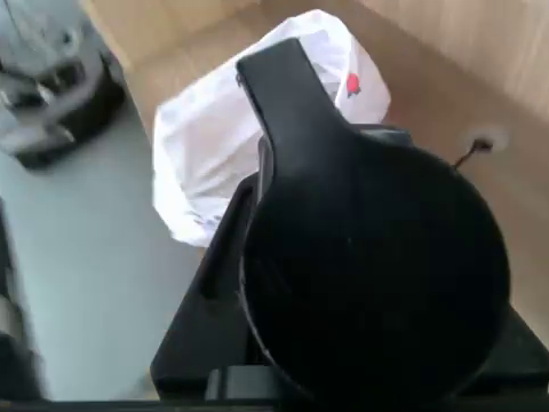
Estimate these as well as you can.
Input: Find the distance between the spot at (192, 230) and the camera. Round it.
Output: 47cm.
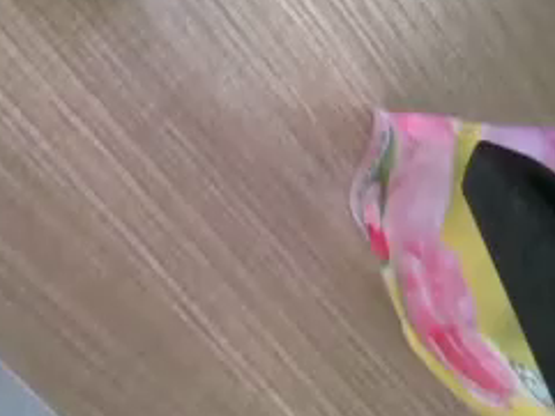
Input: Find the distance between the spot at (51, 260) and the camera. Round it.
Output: 25cm.
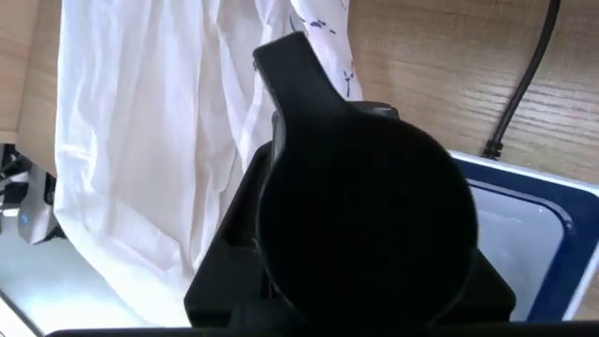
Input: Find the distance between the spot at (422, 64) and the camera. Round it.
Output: 22cm.
